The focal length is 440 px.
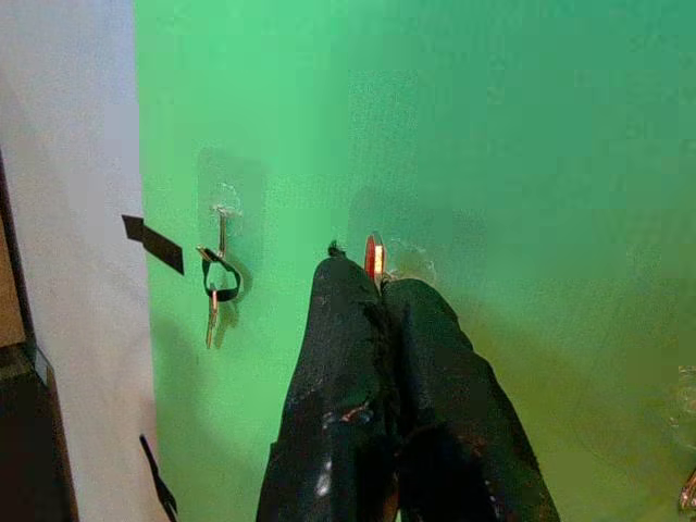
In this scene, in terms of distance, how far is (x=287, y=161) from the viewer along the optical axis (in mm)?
176

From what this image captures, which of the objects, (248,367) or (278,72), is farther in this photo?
(248,367)

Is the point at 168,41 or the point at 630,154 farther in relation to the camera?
the point at 168,41

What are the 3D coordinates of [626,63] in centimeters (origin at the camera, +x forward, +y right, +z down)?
(9.5, 6.1, -4.2)

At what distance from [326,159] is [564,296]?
9.3 centimetres

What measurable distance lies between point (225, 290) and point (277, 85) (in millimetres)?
99

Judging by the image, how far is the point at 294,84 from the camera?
6.52 inches

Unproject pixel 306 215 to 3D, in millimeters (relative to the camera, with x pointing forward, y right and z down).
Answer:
(175, -17, -16)

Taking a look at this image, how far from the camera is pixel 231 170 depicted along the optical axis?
204mm

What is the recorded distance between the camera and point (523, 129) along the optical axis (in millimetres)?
112

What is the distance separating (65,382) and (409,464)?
24.42 inches

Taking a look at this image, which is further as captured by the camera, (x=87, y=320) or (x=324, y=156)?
(x=87, y=320)

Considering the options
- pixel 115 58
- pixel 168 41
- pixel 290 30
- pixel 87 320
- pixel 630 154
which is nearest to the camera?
pixel 630 154

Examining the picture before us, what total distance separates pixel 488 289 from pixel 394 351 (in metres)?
0.06

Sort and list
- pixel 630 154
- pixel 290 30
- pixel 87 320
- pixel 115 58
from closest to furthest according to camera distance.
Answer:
pixel 630 154 < pixel 290 30 < pixel 115 58 < pixel 87 320

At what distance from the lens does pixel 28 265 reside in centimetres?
55.6

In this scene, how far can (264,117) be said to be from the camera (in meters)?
0.18

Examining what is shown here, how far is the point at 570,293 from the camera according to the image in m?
0.11

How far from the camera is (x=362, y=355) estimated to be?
0.219 ft

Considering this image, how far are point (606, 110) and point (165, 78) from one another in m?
0.21

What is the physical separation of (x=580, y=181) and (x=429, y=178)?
0.04 meters

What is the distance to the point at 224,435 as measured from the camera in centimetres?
26.5

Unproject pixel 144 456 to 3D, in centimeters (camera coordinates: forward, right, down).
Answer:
(38.8, -18.1, 17.8)
